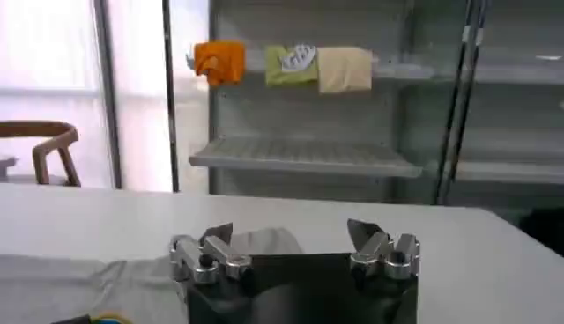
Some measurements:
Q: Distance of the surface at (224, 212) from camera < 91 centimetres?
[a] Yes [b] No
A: a
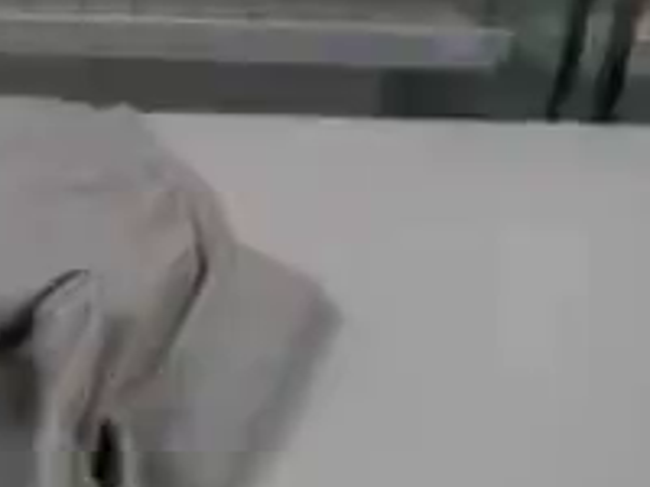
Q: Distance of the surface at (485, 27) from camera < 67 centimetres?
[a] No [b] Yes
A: a
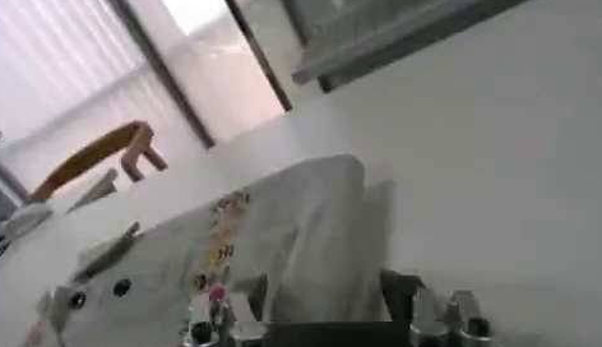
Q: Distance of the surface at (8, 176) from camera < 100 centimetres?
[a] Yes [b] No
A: b
